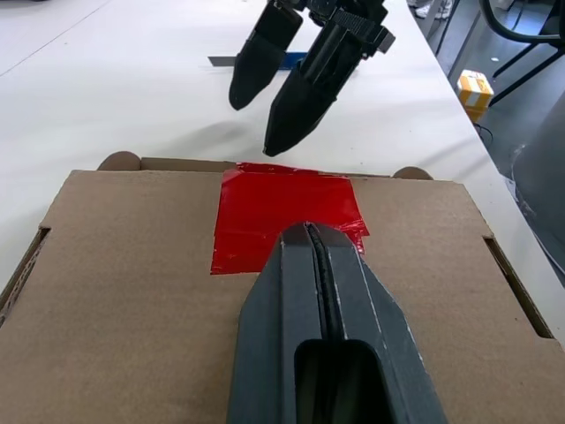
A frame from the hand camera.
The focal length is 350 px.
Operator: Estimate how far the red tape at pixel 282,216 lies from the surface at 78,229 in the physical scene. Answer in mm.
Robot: 66
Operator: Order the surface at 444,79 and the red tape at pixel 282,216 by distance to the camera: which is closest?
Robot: red tape at pixel 282,216
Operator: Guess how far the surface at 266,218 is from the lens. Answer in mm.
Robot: 117
